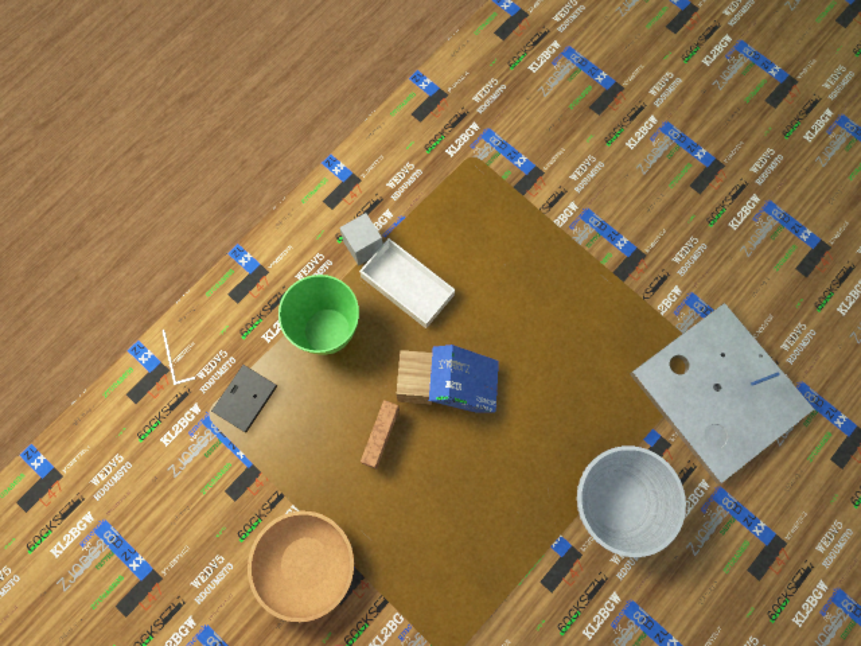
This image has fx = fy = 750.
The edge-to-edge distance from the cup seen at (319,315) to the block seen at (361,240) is 5 cm.
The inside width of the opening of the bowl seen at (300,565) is 10 cm.
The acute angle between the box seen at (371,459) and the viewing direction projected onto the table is 16°.
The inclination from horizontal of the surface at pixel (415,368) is 0°.
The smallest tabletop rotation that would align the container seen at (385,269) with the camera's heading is 55°.
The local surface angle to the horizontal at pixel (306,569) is 0°.
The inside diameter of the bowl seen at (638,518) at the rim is 11 cm.
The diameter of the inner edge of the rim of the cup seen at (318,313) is 8 cm.
